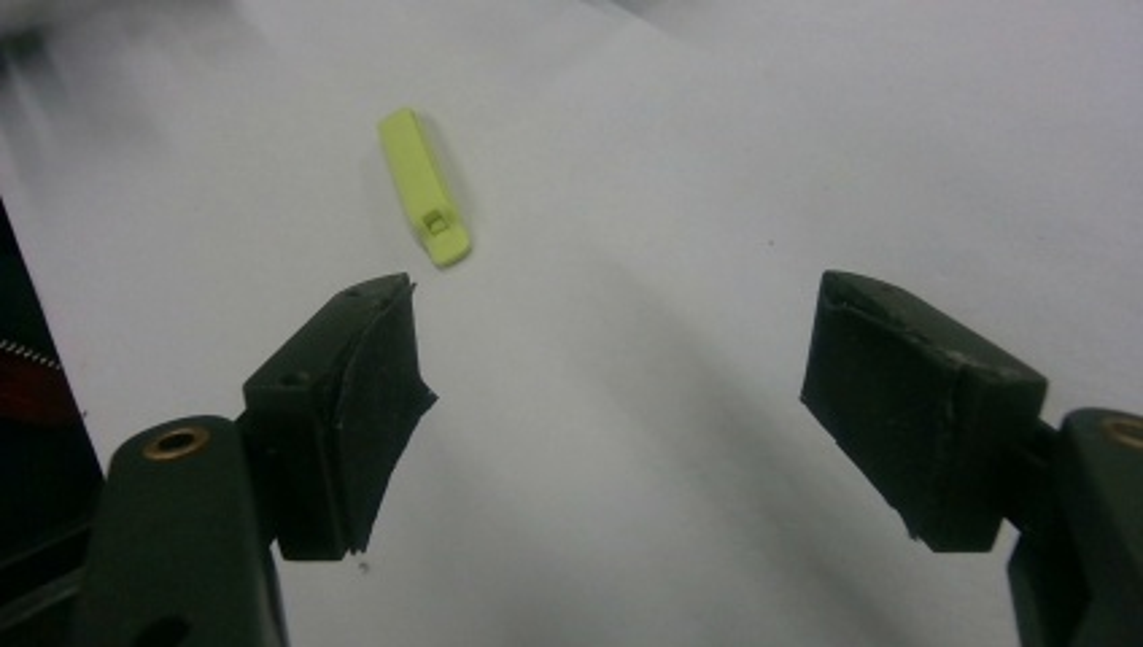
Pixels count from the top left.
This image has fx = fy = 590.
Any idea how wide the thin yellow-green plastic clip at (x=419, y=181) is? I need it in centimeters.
1.6 cm

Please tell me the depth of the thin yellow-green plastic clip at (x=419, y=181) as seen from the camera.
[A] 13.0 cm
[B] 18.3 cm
[B]

